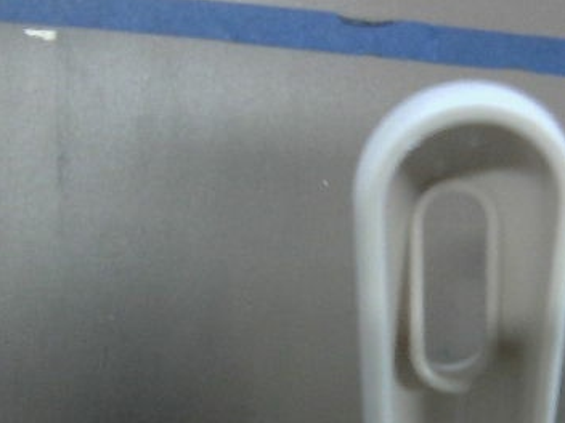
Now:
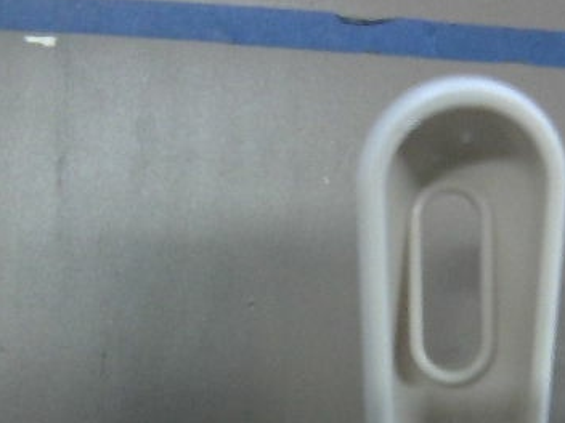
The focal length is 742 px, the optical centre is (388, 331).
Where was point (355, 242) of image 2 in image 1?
[352, 245]
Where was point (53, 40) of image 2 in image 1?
[53, 34]
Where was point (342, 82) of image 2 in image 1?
[343, 84]
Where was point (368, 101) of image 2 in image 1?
[368, 105]
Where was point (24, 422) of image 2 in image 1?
[29, 412]
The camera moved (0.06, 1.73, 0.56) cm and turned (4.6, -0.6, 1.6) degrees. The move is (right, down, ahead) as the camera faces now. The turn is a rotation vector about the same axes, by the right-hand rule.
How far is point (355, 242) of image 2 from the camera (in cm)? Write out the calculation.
Same point in image 1: (352, 245)
Lens distortion: small
Without the rotation = (352, 245) rotated by (-4.6, 0.6, -1.6) degrees = (358, 306)
Shift in y = 306 - 242 = 64 px
Pixels from centre = 306 - 331 = -25 px
Depth = (focal length * move down - pixels from centre * move ahead) / shift = (742 * 1.73 - (-25) * 0.56) / 64 = (1283.66 - (-14)) / 64 = 1297.66 / 64 = 20.3 cm
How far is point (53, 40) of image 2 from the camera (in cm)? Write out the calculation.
Same point in image 1: (53, 34)
Lens distortion: small
Without the rotation = (53, 34) rotated by (-4.6, 0.6, -1.6) degrees = (64, 111)
Shift in y = 111 - 40 = 71 px
Pixels from centre = 111 - 331 = -220 px
Depth = (focal length * move down - pixels from centre * move ahead) / shift = (742 * 1.73 - (-220) * 0.56) / 71 = (1283.66 - (-123.2)) / 71 = 1406.86 / 71 = 19.8 cm
